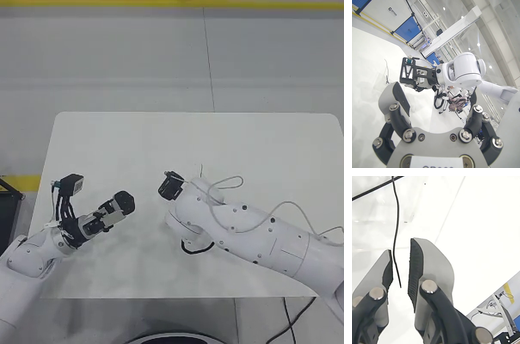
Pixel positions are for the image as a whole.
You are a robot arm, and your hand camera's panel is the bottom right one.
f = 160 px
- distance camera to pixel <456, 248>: 28 cm
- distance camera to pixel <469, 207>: 23 cm
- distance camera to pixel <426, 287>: 9 cm
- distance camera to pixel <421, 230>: 20 cm
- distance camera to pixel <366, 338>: 7 cm
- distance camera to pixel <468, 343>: 7 cm
